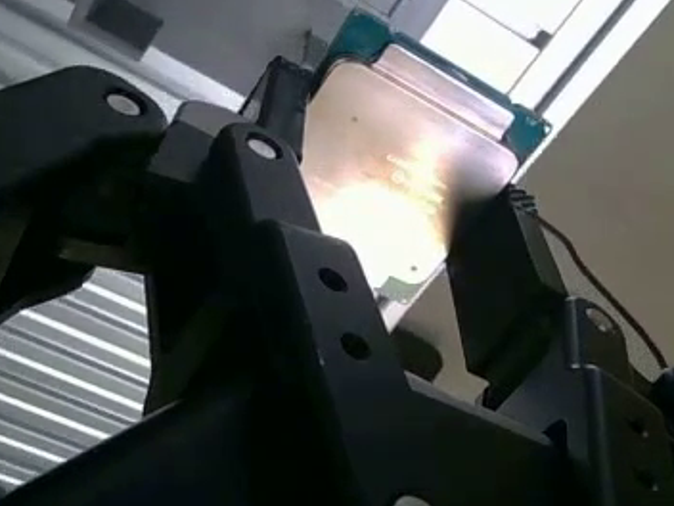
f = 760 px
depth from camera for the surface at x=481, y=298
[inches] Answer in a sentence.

In camera coordinates, the surface at x=481, y=298 has a depth of 5.5 inches.

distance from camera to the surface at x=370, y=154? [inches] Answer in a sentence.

The surface at x=370, y=154 appears at a camera distance of 5.6 inches.

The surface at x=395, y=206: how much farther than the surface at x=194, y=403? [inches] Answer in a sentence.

The surface at x=395, y=206 is more remote from the camera than the surface at x=194, y=403 by 2.8 inches.

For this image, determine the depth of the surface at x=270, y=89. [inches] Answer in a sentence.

From the lens, the surface at x=270, y=89 is about 5.2 inches away.

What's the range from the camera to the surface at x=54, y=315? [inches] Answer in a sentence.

The camera sees the surface at x=54, y=315 at a depth of 18.5 inches.

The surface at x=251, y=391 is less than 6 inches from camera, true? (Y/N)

Y

